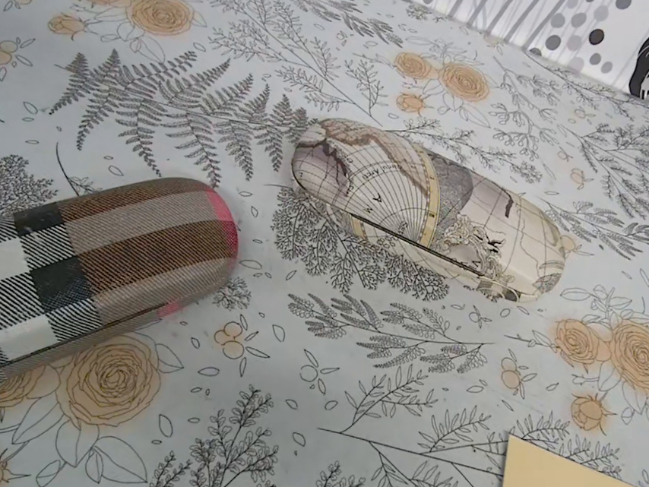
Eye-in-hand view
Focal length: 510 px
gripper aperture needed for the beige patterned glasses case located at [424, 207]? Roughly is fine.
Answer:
The beige patterned glasses case located at [424, 207]: about 6 cm.
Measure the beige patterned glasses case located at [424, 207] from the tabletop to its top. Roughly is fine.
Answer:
It stands 4 cm high.
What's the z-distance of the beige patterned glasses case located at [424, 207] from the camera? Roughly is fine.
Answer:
About 26 cm from the camera.
